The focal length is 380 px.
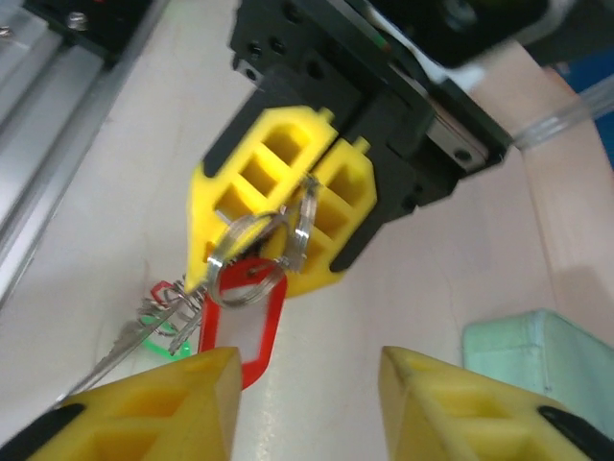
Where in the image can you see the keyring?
(257, 240)

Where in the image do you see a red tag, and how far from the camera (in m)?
[246, 322], 0.097 m

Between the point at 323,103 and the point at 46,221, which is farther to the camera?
the point at 46,221

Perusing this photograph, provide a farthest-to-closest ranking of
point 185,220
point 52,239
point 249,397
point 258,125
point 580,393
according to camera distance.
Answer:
point 580,393 → point 185,220 → point 249,397 → point 52,239 → point 258,125

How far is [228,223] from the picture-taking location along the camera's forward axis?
0.349 feet

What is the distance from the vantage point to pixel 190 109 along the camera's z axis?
0.33 m

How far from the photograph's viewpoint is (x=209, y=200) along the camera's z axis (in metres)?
0.10

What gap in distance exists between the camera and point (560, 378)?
36.2cm

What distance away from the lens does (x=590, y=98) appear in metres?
0.73

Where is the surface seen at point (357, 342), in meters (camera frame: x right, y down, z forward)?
(0.048, 0.103, 0.346)

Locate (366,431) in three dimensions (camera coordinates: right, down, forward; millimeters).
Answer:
(51, 170, 317)

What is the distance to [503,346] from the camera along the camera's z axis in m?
0.39

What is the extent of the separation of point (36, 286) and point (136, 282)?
0.06 metres

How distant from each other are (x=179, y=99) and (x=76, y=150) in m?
0.10

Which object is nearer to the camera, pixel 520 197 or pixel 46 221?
pixel 46 221

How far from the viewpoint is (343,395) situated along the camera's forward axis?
0.32 metres

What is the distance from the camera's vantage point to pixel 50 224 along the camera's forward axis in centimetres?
23.5

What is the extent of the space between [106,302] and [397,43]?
0.22 meters

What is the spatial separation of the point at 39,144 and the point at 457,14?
0.889ft
